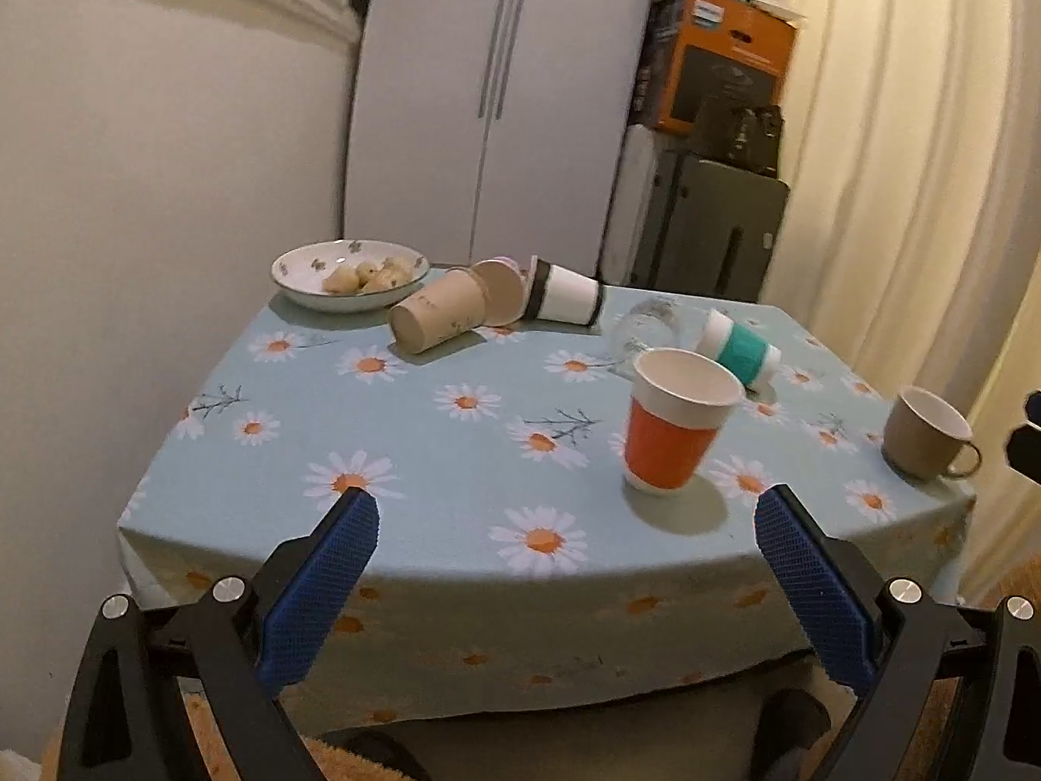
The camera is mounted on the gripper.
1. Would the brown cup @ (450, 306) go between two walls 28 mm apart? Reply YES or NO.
NO.
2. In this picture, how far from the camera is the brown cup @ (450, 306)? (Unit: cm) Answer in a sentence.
Looking through the camera, the brown cup @ (450, 306) is about 44.4 cm away.
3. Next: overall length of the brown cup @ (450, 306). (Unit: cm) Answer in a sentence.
The real-world length of the brown cup @ (450, 306) comes to approximately 10.2 cm.
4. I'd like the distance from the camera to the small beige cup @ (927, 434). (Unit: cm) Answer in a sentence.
From where the picture was taken, the small beige cup @ (927, 434) is about 36.4 cm away.
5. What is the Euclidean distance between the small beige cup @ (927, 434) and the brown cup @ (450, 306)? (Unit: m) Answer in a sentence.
distance from the small beige cup @ (927, 434) to the brown cup @ (450, 306) is roughly 0.489 m
